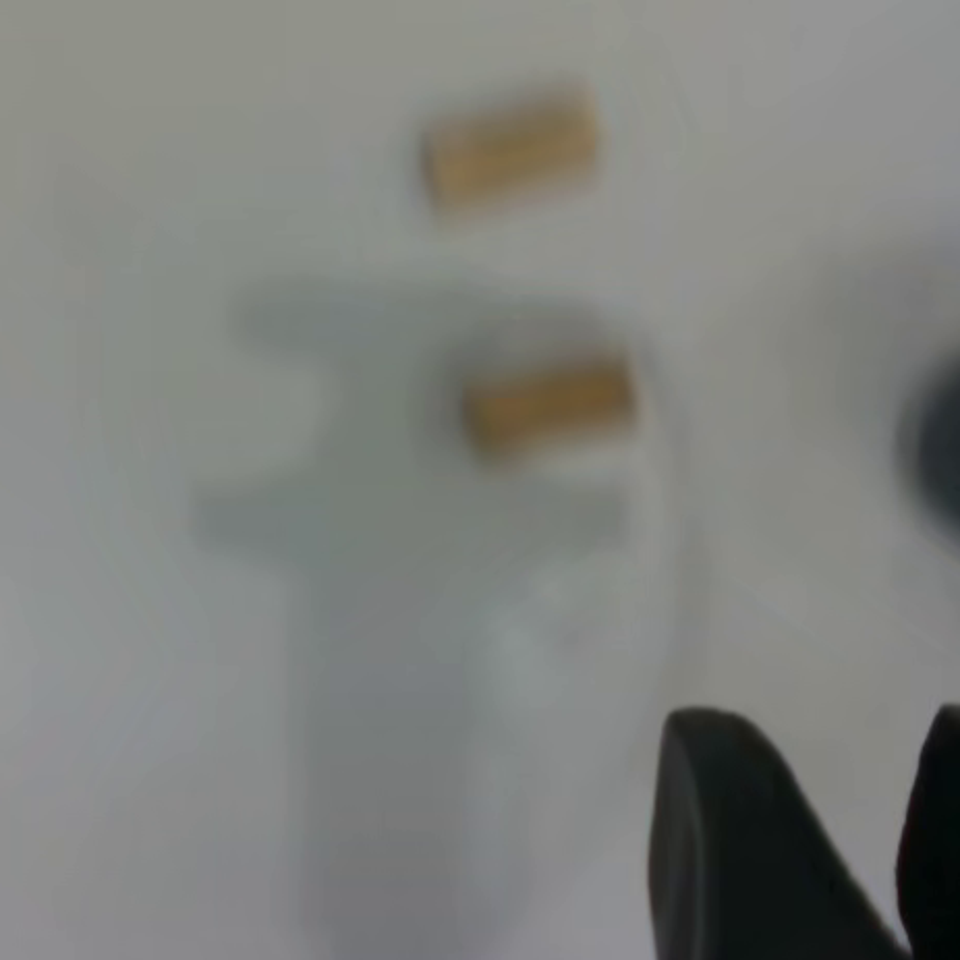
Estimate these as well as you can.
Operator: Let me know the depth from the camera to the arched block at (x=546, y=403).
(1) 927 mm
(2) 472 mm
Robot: (2)
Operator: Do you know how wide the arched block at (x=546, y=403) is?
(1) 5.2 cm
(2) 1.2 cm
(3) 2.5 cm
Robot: (3)
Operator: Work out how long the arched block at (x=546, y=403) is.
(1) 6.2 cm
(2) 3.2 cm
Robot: (1)
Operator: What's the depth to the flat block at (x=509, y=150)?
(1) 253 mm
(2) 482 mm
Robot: (2)
